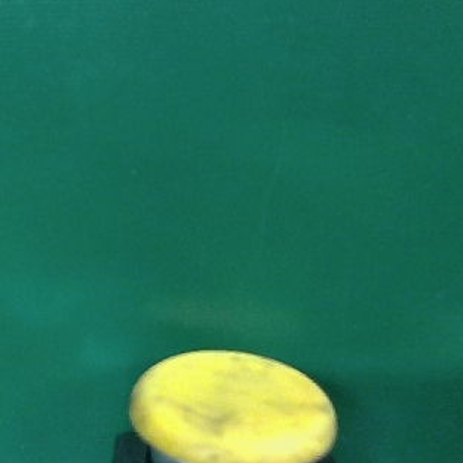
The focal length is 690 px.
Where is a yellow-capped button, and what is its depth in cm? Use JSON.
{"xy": [236, 413], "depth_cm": 12.8}
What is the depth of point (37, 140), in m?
0.140
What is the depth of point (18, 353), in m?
0.149
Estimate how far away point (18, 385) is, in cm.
15.1
